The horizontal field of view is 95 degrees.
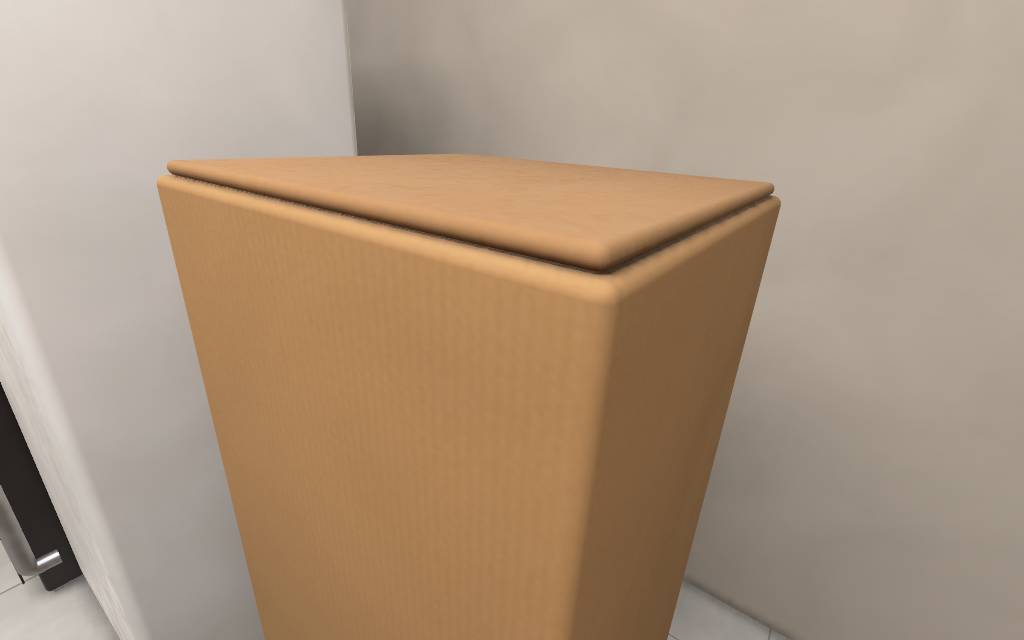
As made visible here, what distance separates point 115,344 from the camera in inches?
30.33

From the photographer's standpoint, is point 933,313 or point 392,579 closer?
point 392,579

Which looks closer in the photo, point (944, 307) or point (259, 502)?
point (259, 502)

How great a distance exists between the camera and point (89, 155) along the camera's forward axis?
0.685 metres

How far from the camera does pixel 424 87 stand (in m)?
1.538

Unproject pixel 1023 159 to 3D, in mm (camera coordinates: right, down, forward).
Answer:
(879, -276, 803)

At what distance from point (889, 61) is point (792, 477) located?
93.7cm

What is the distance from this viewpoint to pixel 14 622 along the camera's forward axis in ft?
4.154

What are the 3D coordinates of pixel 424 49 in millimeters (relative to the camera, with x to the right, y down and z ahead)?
(-280, -865, 1494)

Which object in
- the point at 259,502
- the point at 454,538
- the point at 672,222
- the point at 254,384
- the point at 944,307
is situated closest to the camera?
the point at 672,222

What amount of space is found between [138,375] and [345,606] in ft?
1.963

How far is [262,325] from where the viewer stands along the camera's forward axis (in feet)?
1.398

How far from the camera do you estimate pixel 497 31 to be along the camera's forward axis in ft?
4.344

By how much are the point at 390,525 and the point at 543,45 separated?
1.269 meters

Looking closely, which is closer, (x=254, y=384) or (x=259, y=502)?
(x=254, y=384)

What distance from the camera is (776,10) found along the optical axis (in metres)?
0.943

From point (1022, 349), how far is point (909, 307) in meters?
0.182

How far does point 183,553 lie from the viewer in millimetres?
957

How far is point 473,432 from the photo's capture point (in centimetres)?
29.0

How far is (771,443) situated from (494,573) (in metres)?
1.115

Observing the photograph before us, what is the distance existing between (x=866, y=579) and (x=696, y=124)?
3.882 feet

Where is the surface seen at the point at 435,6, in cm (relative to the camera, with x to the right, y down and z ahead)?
(-23.3, -95.5, 142.4)

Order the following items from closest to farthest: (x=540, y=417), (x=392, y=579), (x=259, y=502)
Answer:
(x=540, y=417)
(x=392, y=579)
(x=259, y=502)
